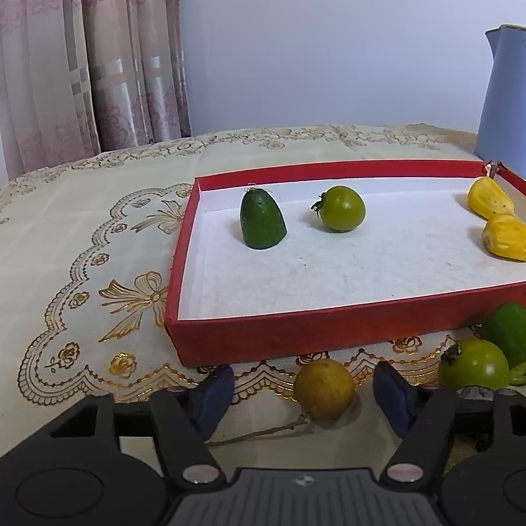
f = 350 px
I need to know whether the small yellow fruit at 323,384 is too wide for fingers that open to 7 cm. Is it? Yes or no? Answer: no
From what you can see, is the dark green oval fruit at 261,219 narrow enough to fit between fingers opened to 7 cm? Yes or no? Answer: yes
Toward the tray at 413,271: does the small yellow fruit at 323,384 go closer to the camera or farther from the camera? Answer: farther
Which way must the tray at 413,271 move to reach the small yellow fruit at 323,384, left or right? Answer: left
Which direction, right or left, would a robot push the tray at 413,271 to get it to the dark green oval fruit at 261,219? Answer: left
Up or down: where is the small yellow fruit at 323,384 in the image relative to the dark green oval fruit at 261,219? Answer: down
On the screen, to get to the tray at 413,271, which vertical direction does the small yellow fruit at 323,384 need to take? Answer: up
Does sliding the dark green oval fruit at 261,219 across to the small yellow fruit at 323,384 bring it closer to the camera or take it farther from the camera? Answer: closer
